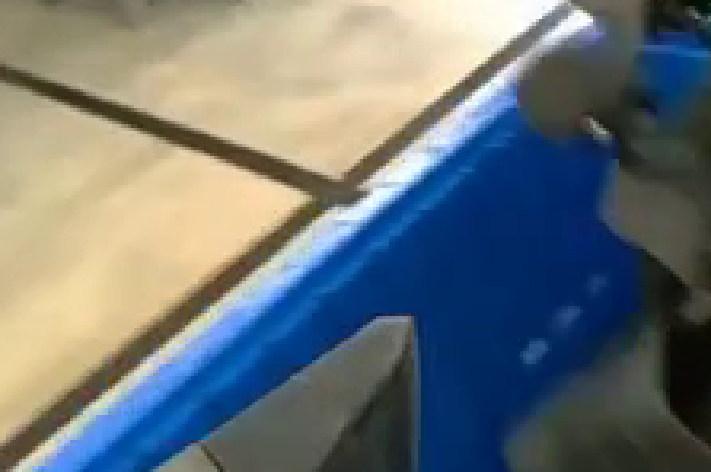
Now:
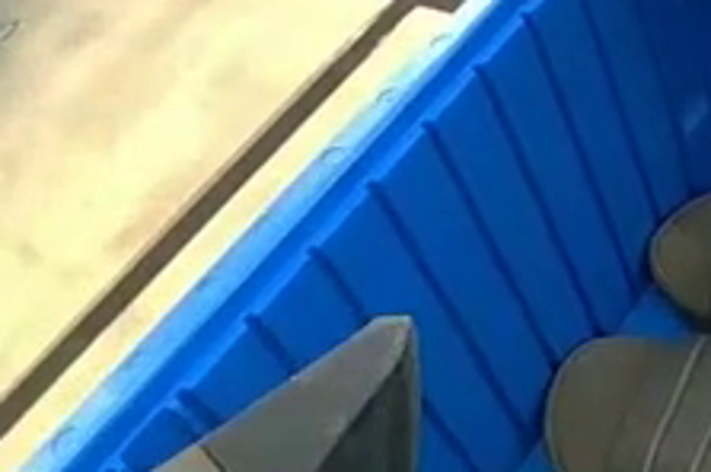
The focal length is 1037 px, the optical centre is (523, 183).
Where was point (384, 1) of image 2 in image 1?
[302, 198]
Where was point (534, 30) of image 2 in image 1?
[380, 265]
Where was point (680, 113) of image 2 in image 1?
[523, 348]
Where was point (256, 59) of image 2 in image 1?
[167, 241]
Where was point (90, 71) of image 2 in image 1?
out of view
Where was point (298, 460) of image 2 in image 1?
on the gripper
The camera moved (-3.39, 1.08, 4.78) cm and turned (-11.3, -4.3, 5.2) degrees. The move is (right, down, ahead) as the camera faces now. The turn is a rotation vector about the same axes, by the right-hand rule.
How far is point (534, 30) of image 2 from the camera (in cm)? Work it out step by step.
In image 1: (380, 265)
Lens distortion: small
Corrected for the turn = (380, 265) rotated by (11.3, 4.3, -5.2) degrees = (457, 69)
Shift in x = 457 - 534 = -77 px
Pixels from centre = 457 - 523 = -66 px
Depth = (focal length * move right - pixels from centre * move ahead) / shift = (1037 * (-3.39) - (-66) * 4.78) / (-77) = (-3515.43 - (-315.48)) / (-77) = -3199.95 / (-77) = 41.6 cm
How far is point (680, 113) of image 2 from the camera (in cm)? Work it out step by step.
In image 1: (523, 348)
Lens distortion: small
Corrected for the turn = (523, 348) rotated by (11.3, 4.3, -5.2) degrees = (606, 138)
Shift in x = 606 - 680 = -74 px
Pixels from centre = 606 - 523 = 83 px
Depth = (focal length * move right - pixels from centre * move ahead) / shift = (1037 * (-3.39) - 83 * 4.78) / (-74) = (-3515.43 - 396.74) / (-74) = -3912.17 / (-74) = 52.9 cm
